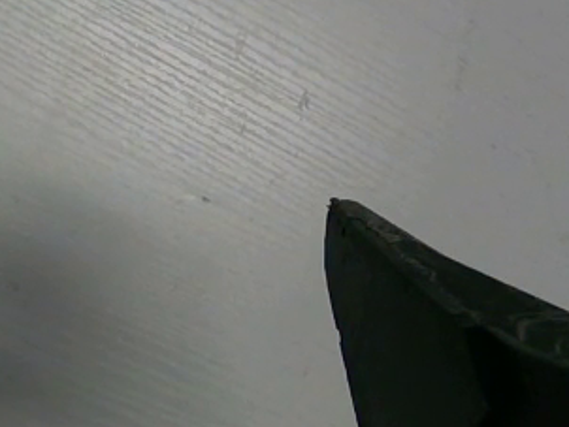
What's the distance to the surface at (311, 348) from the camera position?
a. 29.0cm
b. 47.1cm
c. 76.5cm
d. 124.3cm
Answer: a.
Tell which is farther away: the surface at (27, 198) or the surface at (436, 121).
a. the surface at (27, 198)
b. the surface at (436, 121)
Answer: b.
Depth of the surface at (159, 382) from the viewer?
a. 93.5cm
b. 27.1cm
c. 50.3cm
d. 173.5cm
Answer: b.
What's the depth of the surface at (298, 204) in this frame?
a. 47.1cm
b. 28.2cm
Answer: b.
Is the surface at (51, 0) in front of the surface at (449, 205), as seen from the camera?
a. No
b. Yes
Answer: b.
